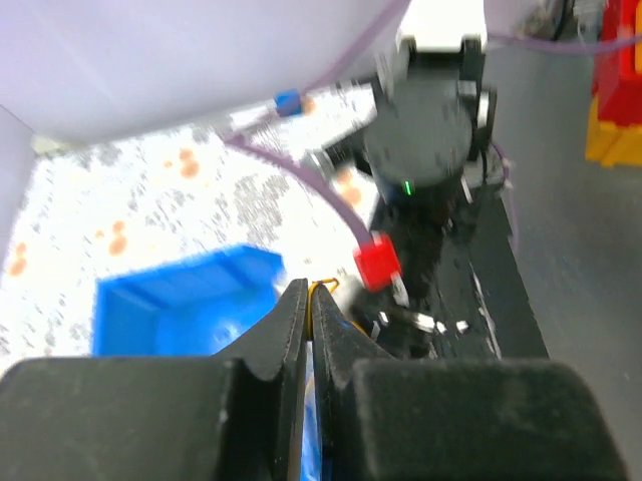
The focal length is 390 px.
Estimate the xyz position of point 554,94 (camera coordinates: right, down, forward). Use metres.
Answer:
(0.383, -0.237, 0.617)

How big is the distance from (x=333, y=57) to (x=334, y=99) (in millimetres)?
75

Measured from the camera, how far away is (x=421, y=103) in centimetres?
21.5

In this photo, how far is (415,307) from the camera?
243mm

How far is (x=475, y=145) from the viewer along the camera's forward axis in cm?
28.2

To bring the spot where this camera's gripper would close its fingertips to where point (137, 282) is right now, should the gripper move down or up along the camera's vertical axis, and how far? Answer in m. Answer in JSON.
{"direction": "down", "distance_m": 0.031}

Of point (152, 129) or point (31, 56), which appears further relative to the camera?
point (152, 129)

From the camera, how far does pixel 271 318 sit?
0.103m

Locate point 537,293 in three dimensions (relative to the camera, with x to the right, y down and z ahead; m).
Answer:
(0.283, 0.062, 0.492)

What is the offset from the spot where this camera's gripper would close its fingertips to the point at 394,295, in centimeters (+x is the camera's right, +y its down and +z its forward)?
(5.2, 1.4, 9.4)

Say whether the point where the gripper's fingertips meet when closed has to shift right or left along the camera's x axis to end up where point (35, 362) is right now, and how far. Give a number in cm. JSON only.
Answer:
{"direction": "left", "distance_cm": 2.3}

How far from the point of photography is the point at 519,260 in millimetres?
515

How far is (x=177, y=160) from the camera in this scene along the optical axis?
0.729 meters

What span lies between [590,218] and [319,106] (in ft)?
1.510

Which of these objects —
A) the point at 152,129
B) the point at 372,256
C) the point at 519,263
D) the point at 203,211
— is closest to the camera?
the point at 372,256

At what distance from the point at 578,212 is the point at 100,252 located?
0.741m

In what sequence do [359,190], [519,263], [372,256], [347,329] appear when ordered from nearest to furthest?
[347,329]
[372,256]
[519,263]
[359,190]

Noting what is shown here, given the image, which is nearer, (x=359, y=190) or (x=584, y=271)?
(x=584, y=271)

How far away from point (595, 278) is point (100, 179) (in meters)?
0.823

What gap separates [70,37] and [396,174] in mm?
682

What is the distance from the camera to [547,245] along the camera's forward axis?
1.694ft

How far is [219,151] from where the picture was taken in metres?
0.715

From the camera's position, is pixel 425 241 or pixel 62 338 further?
pixel 62 338

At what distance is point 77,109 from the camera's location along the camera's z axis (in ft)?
2.537

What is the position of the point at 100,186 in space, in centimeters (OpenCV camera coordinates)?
(-40.3, -10.9, 74.2)

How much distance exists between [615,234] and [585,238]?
0.036 metres

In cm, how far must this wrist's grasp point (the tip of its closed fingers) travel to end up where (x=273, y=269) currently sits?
39.4
